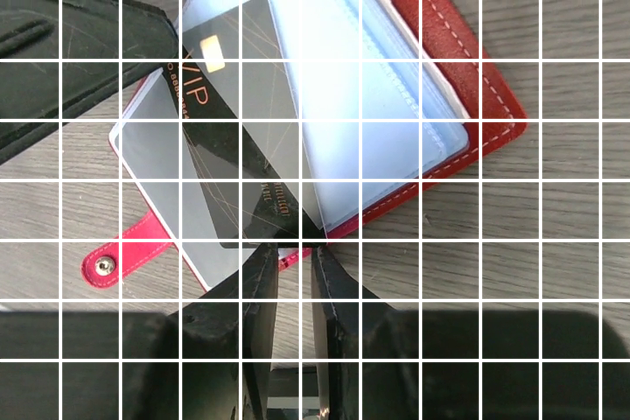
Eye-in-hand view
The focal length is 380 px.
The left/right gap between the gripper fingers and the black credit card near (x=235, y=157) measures 2 centimetres to the left.
